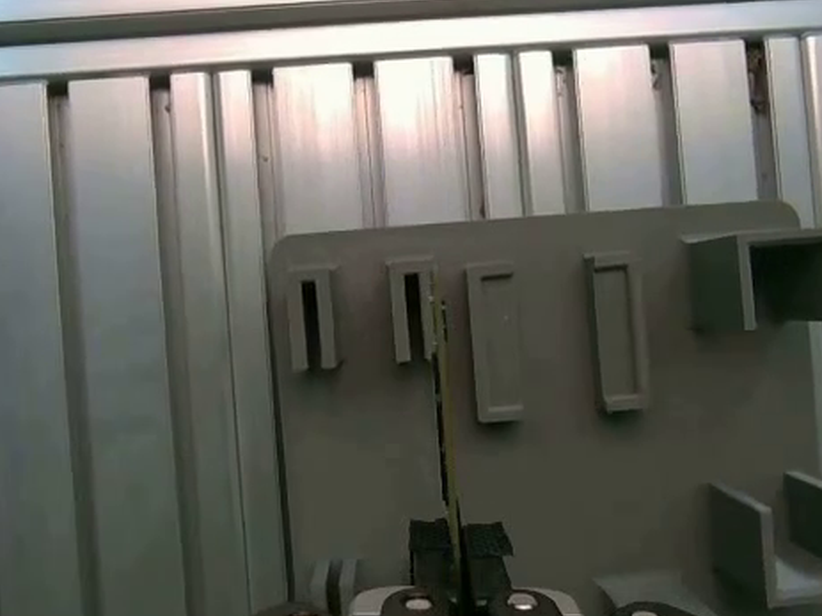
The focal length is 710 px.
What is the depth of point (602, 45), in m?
0.281
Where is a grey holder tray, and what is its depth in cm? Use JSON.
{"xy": [632, 363], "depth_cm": 26.1}
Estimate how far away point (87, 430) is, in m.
0.270
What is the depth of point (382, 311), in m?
0.267
